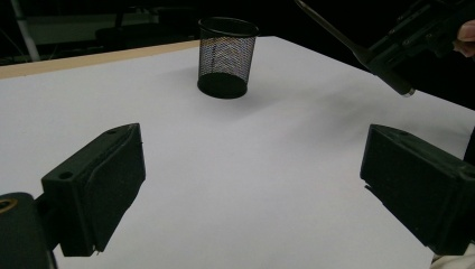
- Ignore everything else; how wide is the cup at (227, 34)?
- Approx. 0.075 meters
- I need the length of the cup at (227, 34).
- Approx. 0.125 meters
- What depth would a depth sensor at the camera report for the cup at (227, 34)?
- Approx. 0.316 meters
